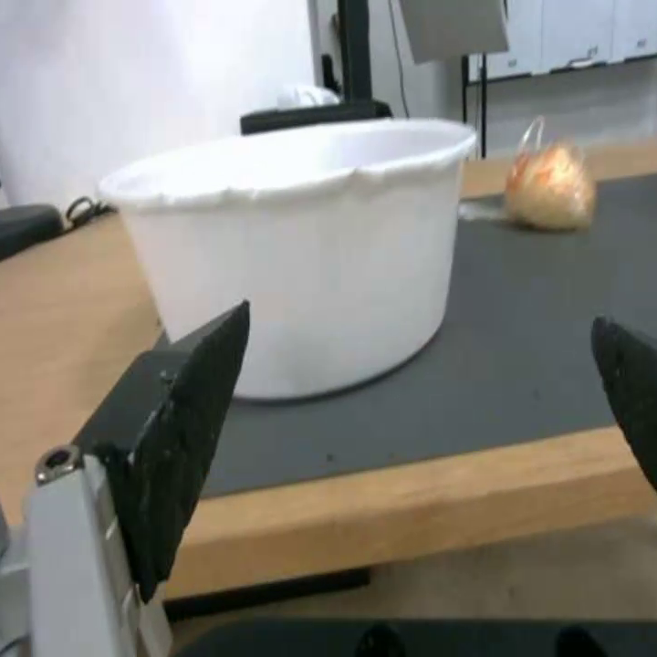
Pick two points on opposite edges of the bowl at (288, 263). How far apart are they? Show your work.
Actual span ≈ 17.3 cm
Edge pixels: (149, 283), (454, 241)
Apparent span = sqrt((454 - 149)^2 + (283 - 241)^2) = 308 px
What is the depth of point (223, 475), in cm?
21.0
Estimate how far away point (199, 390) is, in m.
0.100
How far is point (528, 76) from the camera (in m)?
2.772
